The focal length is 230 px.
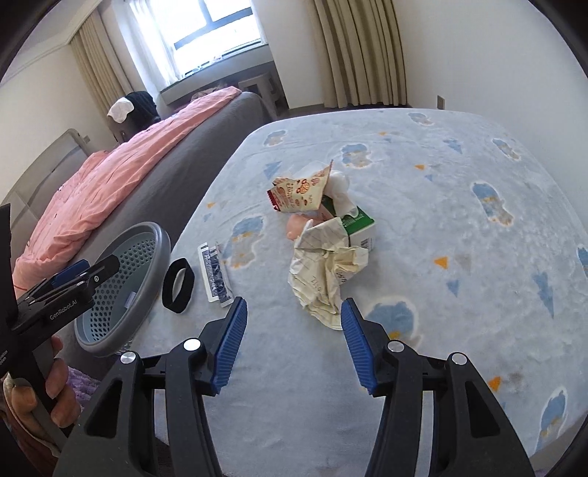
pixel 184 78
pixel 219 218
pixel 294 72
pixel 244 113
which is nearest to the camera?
pixel 219 218

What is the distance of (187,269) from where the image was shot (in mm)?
251

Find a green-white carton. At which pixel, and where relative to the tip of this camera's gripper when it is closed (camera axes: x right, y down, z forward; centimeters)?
[358,224], offset (5.8, -5.6, 7.4)

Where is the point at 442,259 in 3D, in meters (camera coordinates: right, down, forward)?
(0.149, 0.014, 0.192)

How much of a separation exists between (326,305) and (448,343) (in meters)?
0.11

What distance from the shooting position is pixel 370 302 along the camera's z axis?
0.19m

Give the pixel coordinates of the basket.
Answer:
[147,257]

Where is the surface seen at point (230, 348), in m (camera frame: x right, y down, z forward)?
(-0.026, 0.042, 0.082)

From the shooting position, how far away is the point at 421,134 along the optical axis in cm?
35.0

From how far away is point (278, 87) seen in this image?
1821mm

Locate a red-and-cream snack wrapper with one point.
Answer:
[298, 193]

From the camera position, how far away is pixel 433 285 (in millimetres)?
180

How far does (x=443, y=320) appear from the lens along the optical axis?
0.515 feet

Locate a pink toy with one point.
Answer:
[298,226]

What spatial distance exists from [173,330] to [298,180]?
21.4 cm

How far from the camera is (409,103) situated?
54.15 inches

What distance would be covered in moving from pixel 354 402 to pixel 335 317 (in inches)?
2.90

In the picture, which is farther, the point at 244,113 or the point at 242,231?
the point at 244,113

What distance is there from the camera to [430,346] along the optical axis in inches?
5.82

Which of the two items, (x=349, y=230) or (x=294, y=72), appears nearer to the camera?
(x=349, y=230)

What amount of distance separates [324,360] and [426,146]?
371 mm
